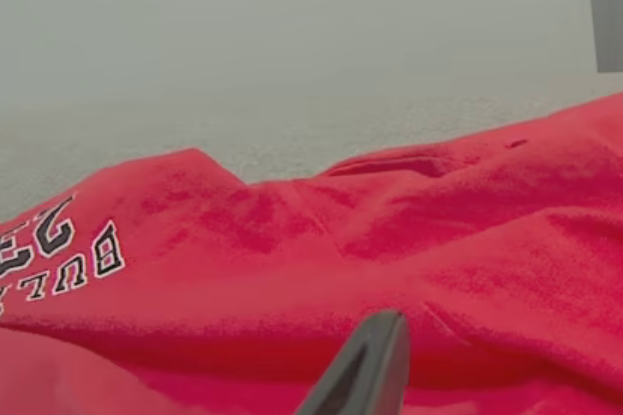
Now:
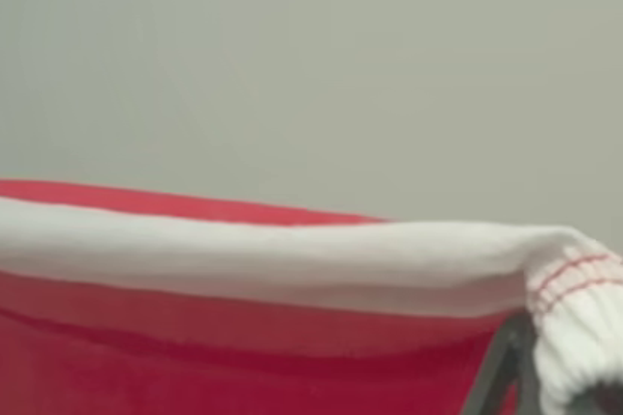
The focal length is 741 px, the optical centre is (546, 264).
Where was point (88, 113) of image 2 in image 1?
out of view
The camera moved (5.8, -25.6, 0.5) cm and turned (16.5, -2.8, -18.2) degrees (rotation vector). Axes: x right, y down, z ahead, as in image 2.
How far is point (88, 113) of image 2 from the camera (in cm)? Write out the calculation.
In image 1: out of view, so can't triangulate
Estimated depth ≈ 79.6 cm
